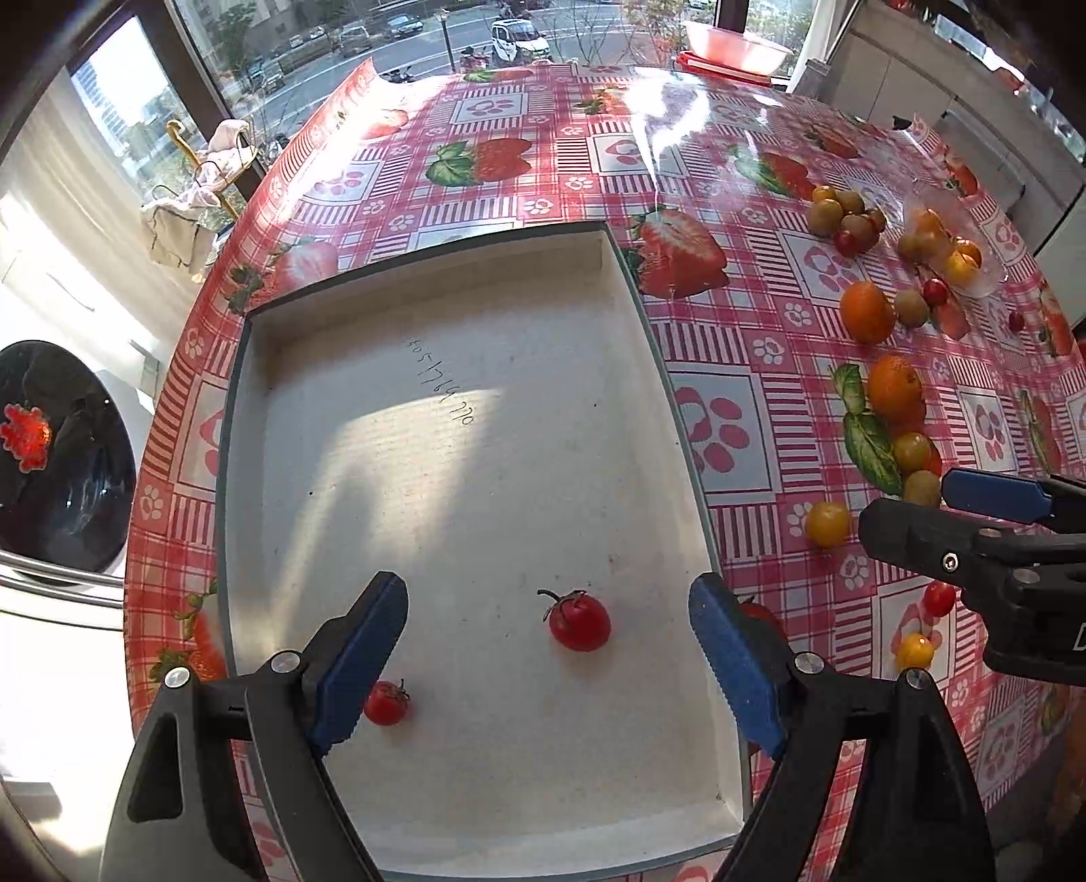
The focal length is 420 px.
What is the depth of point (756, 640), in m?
0.078
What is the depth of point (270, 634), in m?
0.164
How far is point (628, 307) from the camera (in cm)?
18.4
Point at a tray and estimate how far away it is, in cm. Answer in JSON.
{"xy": [533, 758], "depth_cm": 14.6}
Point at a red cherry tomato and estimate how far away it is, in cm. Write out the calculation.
Pixel: (578, 620)
Edges: (544, 620), (610, 621)
Apparent size = √((610 - 544)² + (621 - 620)²) = 66 px
Physical size ≈ 2.5 cm
Distance = focal length · physical size / apparent size = 420 · 2.5 / 66 = 15.9 cm
